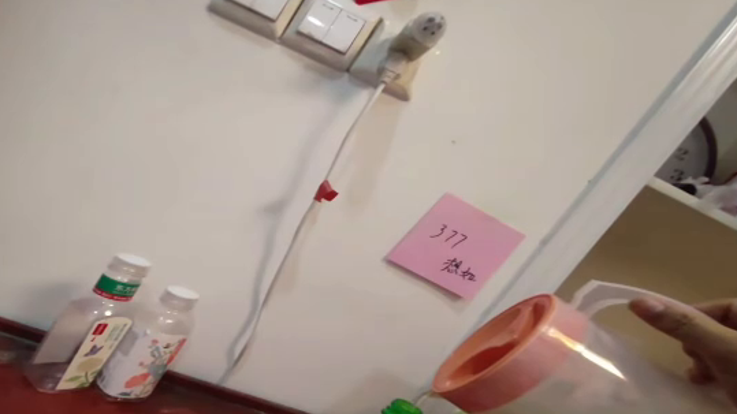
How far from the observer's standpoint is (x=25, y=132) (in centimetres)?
47.3

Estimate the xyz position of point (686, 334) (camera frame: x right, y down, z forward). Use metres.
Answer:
(0.180, 0.098, 0.261)

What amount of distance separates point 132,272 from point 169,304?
63mm

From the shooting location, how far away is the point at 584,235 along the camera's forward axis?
2.078 feet

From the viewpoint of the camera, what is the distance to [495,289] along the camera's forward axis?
606 mm

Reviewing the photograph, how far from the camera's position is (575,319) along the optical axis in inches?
10.97

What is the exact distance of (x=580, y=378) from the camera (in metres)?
0.25

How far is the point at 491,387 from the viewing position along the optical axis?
24.9 centimetres

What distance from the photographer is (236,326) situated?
526 mm

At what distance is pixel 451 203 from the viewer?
592 mm

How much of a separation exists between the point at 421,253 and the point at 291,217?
18.2cm

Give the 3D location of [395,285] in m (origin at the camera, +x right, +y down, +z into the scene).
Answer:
(0.035, 0.139, 0.565)

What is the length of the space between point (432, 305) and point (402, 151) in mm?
268

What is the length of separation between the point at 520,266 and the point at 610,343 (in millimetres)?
344

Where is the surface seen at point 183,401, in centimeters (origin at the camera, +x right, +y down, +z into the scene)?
(-22.5, 31.3, 45.5)

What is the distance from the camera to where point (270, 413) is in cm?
50.7

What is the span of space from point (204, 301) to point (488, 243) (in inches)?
15.47
